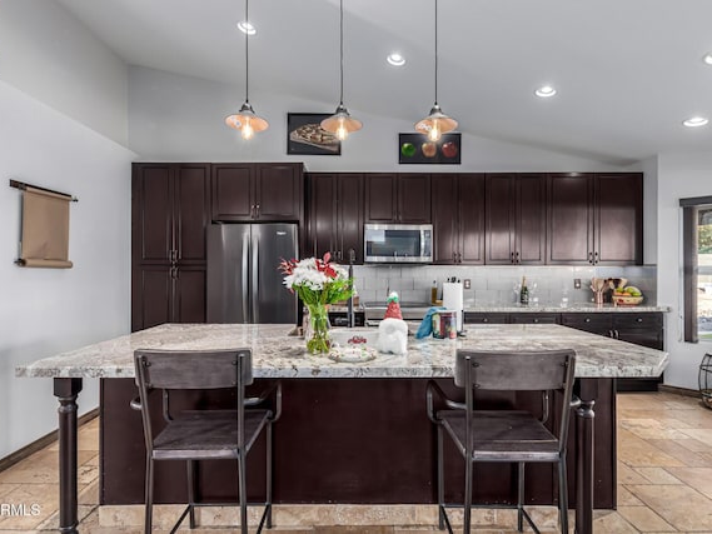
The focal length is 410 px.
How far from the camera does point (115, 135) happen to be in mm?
4493

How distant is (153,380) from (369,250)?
3151 mm

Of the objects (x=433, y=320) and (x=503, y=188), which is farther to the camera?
(x=503, y=188)

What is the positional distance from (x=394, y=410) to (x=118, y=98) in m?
4.62

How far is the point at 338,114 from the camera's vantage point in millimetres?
2276

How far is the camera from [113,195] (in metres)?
4.01

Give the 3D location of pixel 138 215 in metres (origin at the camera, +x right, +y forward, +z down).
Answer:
(-2.32, 4.30, -0.55)

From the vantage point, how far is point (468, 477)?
1.50m

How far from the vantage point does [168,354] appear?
1.48 metres

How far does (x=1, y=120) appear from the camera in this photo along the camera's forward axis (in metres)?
2.69

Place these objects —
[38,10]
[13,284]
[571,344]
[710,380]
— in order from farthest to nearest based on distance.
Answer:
[710,380]
[38,10]
[13,284]
[571,344]

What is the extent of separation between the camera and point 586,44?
106 inches

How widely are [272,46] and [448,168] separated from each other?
232cm

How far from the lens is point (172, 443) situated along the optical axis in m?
1.59

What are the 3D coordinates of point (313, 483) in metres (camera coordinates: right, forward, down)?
(-0.21, 2.01, 1.07)

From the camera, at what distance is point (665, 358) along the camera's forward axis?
1.77 metres

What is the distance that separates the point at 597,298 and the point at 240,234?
397 cm

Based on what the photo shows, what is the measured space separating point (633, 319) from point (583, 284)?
69 centimetres

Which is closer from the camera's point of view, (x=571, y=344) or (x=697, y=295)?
(x=571, y=344)

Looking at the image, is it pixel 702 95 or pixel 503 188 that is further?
pixel 503 188

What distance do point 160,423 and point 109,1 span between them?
3.56 metres

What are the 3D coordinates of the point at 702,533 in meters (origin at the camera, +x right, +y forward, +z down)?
(1.70, 2.02, 1.31)

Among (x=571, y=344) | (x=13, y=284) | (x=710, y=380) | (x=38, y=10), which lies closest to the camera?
(x=571, y=344)
